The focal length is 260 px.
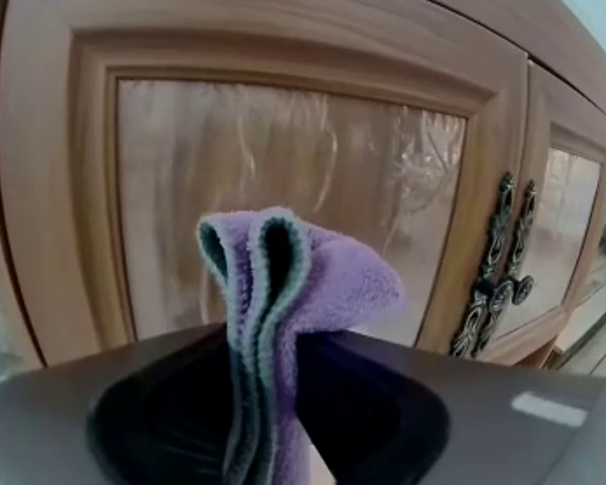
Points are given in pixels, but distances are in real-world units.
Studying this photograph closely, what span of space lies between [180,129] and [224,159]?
0.02 metres

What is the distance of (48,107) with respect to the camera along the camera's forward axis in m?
0.06

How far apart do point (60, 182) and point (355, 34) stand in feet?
0.41

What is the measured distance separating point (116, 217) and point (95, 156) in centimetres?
2.4

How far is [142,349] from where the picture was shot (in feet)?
0.25

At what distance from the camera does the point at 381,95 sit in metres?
0.10

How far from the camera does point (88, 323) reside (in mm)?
93

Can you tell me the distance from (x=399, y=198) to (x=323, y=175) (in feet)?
0.14

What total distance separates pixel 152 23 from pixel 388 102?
0.10 m

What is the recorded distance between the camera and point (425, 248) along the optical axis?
0.14m

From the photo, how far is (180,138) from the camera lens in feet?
0.27

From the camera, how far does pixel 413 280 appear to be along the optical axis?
150mm

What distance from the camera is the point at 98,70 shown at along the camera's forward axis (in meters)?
0.06

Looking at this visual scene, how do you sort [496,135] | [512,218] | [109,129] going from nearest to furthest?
1. [109,129]
2. [496,135]
3. [512,218]

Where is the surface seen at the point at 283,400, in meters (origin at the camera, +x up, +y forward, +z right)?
(-0.061, 0.097, -0.006)

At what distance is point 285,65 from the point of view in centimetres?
8.2

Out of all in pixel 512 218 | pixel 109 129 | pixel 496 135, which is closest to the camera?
pixel 109 129

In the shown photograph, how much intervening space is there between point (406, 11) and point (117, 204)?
0.472 ft

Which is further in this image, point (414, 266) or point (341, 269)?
point (414, 266)

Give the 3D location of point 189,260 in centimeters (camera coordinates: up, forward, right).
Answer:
(-0.9, 10.4, -4.7)

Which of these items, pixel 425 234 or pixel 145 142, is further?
pixel 425 234

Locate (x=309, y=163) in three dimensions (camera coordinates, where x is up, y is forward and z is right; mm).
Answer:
(32, 104, 3)

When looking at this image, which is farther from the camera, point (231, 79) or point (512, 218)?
point (512, 218)
